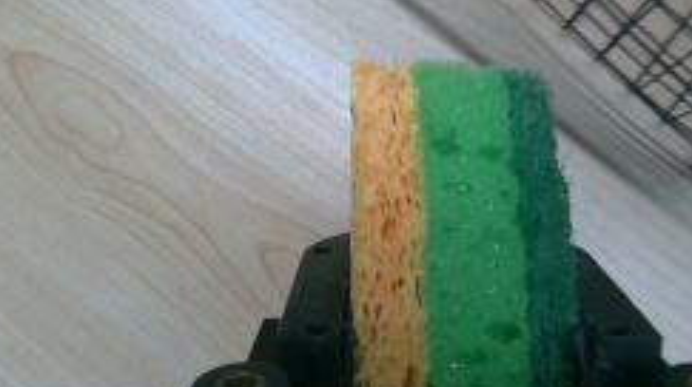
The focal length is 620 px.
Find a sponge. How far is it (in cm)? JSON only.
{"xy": [462, 260], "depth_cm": 7.6}
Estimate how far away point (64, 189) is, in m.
0.186
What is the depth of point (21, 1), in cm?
18.9
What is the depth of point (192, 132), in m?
0.185
